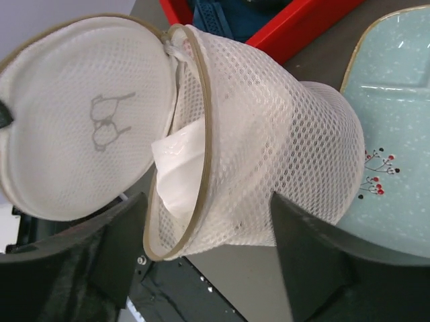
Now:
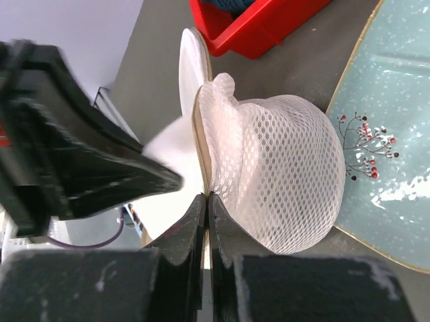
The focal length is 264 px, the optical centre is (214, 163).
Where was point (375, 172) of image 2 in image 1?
[380, 188]
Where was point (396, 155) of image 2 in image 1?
[397, 170]
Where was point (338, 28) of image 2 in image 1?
[320, 64]
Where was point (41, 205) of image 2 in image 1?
moved
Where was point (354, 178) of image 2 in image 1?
[361, 196]
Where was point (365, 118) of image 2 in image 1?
hidden
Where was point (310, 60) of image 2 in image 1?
hidden
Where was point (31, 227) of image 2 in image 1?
moved
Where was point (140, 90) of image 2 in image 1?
hidden
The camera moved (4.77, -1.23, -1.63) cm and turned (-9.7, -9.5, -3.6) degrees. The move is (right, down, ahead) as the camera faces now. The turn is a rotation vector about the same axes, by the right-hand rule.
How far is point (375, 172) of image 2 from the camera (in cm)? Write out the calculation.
Same point in image 1: (380, 188)
Lens distortion: small
Without the rotation = (380, 188) rotated by (9.7, 9.5, 3.6) degrees = (447, 157)
Disparity in x = 447 − 375 = 72 px
Pixels from centre = 447 − 214 = 233 px
Depth = (focal length × move right − pixels from centre × move ahead) / disparity = (264 × 4.77 − 233 × (-1.63)) / 72 = (1259.28 − (-379.79)) / 72 = 1639.07 / 72 = 22.8 cm
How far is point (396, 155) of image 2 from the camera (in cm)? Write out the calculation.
Same point in image 1: (397, 170)
Lens distortion: small
Without the rotation = (397, 170) rotated by (9.7, 9.5, 3.6) degrees = (473, 138)
Disparity in x = 473 − 396 = 77 px
Pixels from centre = 473 − 214 = 259 px
Depth = (focal length × move right − pixels from centre × move ahead) / disparity = (264 × 4.77 − 259 × (-1.63)) / 77 = (1259.28 − (-422.17)) / 77 = 1681.45 / 77 = 21.8 cm
